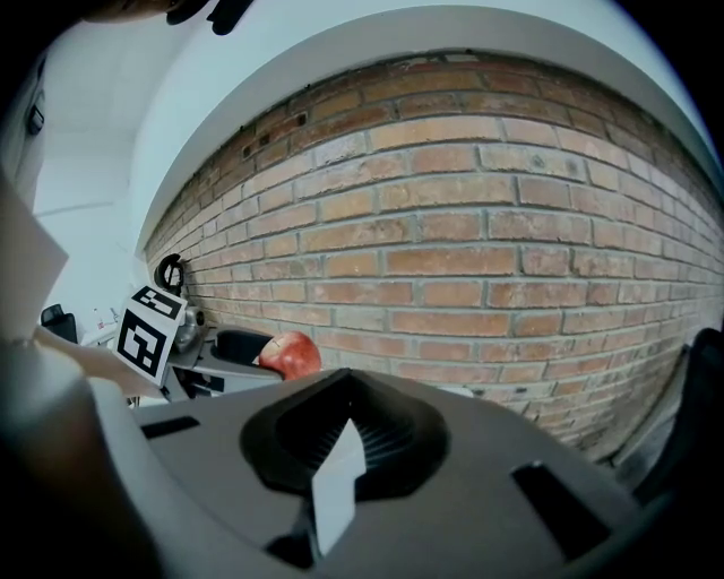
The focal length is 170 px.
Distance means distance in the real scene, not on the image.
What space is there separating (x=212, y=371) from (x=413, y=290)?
1.007 ft

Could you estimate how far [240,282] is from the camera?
46.4 centimetres

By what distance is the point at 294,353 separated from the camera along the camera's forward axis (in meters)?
0.185

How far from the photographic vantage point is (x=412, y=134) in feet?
0.748

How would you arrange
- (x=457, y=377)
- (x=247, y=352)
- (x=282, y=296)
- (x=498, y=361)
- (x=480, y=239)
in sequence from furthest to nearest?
(x=282, y=296) → (x=457, y=377) → (x=498, y=361) → (x=480, y=239) → (x=247, y=352)

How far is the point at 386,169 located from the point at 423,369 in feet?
1.302

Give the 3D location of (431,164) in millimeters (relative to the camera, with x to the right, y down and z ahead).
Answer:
(119, -206, 235)

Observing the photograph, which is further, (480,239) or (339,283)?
(339,283)

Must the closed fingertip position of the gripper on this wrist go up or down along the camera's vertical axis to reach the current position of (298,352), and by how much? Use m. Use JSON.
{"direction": "down", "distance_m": 0.022}

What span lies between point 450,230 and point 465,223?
27 mm

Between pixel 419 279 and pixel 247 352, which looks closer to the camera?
pixel 247 352

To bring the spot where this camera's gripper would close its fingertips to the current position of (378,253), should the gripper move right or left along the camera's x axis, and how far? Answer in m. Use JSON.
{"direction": "right", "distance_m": 0.041}

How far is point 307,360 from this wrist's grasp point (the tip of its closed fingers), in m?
0.106

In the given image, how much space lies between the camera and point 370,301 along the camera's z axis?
1.099ft

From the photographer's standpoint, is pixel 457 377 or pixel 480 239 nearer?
pixel 480 239

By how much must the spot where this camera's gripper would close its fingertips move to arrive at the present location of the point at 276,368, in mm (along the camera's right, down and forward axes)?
(-86, 36, 65)

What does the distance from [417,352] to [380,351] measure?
0.079 m

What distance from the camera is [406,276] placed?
0.298m

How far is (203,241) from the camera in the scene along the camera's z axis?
0.500 metres

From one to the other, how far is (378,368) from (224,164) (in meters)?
0.728

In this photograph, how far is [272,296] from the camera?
0.427m

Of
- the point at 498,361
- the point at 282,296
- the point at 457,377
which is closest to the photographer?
the point at 498,361

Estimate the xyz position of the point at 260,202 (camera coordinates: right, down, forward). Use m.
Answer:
(-0.245, -0.214, 0.366)

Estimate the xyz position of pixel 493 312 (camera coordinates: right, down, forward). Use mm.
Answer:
(239, 43, 258)

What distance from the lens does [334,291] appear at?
0.358 m

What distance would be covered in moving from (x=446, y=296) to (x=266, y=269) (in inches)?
16.48

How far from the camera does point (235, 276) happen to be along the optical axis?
46.3 centimetres
